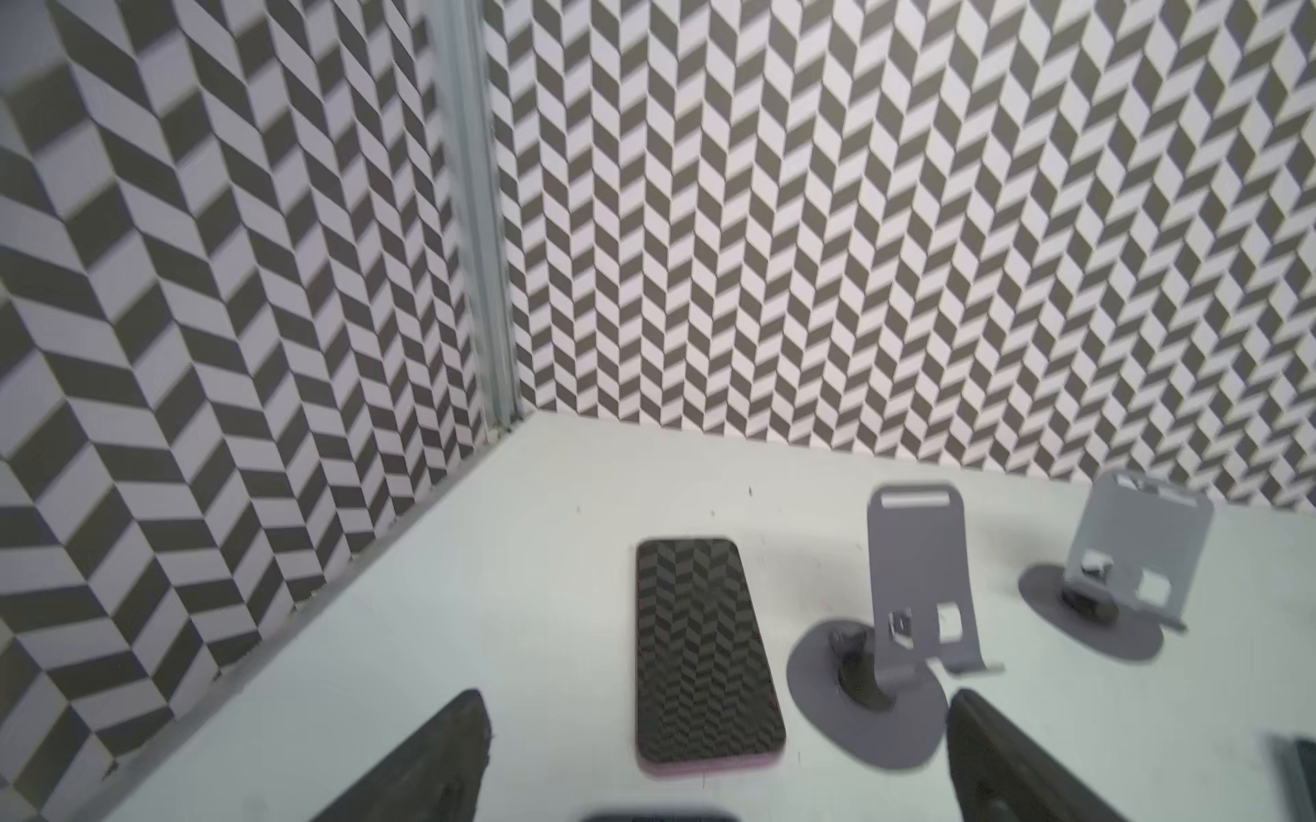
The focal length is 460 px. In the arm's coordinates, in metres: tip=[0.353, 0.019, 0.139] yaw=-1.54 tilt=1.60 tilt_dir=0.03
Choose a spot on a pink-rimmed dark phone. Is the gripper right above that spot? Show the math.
Pink-rimmed dark phone: at (701, 655)
Going straight down, the gripper lands: below the image
Gap right in the image ≈ 0.015 m
Gap up in the image ≈ 0.123 m
Image right, in the arm's axes = (cos(yaw), sin(yaw)) = (cos(-1.54), sin(-1.54)) = (0.031, -1.000)
Image up, in the arm's axes = (-sin(yaw), cos(yaw)) = (1.000, 0.031)
Move = gap right * image right + gap up * image up = 0.015 * (0.031, -1.000) + 0.123 * (1.000, 0.031) = (0.123, -0.011) m
Goal = tip + move = (0.353, 0.019) + (0.123, -0.011) = (0.476, 0.008) m
Length of the move = sqrt(0.123^2 + (-0.011)^2) = 0.123 m
Lined up (within 0.02 m)? 0.123 >= 0.02, so no
